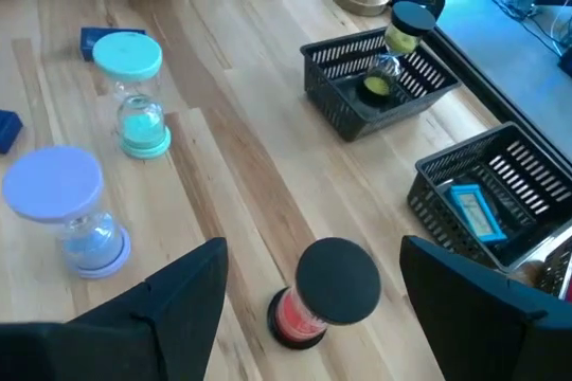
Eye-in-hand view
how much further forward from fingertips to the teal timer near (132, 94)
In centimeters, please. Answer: Something like 17.1 cm.
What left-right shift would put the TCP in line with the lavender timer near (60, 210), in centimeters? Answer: Approximately 12.4 cm to the left.
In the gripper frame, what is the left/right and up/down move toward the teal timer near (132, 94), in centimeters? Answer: It's 13.0 cm to the left and 3.3 cm up.
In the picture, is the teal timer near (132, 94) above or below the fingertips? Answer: In the picture, the teal timer near (132, 94) is above the fingertips.
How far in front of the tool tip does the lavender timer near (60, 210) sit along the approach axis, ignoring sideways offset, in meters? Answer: Looks like 0.058 m.
